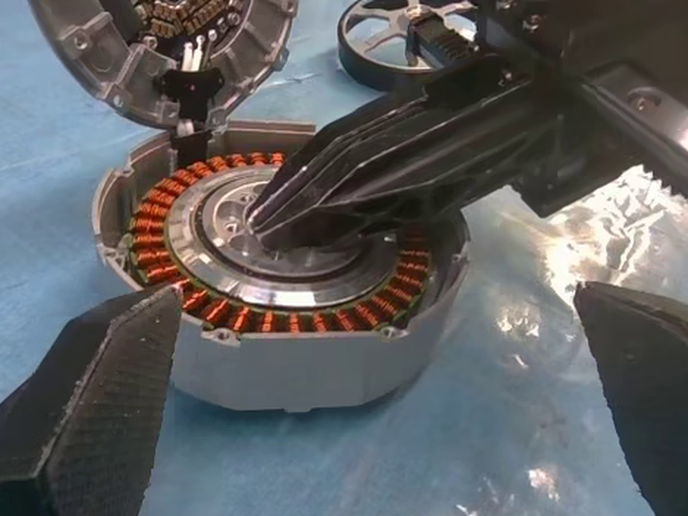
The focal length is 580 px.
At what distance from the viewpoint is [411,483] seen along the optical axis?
130mm

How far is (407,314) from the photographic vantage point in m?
0.134

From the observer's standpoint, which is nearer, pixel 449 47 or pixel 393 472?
pixel 393 472

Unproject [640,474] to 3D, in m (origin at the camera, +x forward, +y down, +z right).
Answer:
(0.088, 0.032, 0.044)

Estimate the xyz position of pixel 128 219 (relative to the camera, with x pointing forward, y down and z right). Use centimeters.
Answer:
(14.8, -1.0, -5.6)

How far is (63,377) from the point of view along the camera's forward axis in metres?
0.068

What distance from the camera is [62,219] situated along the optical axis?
17.4cm

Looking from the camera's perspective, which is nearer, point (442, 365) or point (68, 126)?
point (442, 365)

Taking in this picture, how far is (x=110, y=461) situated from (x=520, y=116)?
108 mm

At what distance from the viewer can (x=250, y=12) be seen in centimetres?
17.4

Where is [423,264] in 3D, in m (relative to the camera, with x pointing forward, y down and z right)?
(0.146, 0.002, 0.020)

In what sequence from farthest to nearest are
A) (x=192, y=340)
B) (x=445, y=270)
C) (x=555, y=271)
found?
(x=555, y=271) > (x=445, y=270) > (x=192, y=340)

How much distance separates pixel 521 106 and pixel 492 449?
0.265 ft

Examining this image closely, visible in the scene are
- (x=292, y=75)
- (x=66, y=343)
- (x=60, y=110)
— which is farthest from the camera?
(x=292, y=75)

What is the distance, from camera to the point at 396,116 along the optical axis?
135 millimetres

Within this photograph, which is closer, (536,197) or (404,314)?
(404,314)

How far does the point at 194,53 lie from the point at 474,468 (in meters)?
0.133

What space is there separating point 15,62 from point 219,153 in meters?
0.140

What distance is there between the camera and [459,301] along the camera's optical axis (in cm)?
17.8

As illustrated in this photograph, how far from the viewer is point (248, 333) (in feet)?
0.364

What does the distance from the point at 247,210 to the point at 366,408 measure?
0.057 meters

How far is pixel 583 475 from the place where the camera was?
0.139m
